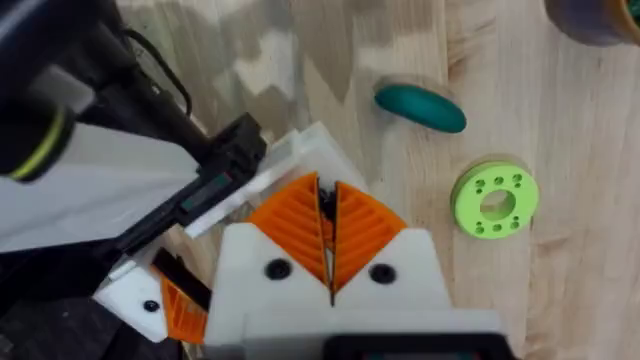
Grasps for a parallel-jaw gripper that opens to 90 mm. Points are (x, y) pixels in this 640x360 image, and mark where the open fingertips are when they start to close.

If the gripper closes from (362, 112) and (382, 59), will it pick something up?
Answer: No

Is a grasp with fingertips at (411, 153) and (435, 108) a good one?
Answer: No

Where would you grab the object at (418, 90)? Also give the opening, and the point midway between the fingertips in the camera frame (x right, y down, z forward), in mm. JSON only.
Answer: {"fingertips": [[408, 128], [431, 78]], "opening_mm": 53, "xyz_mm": [92, -68, 355]}

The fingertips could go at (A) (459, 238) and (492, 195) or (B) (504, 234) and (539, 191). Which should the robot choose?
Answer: A

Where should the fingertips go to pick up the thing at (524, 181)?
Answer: [[451, 228], [489, 197]]

